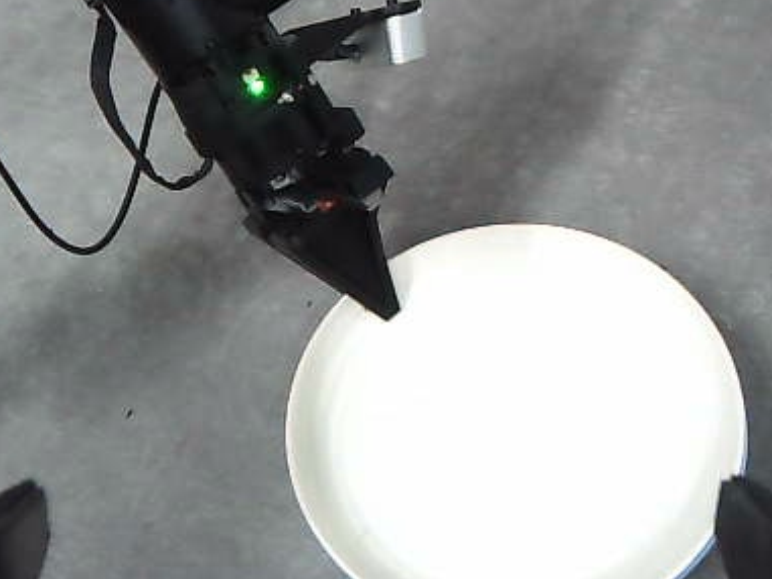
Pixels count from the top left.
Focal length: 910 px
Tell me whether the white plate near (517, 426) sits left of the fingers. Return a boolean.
False

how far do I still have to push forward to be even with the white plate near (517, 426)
29.5 cm or so.

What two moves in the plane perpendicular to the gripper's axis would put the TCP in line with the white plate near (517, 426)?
It's 6.8 cm to the right and 15.7 cm down in the gripper's frame.

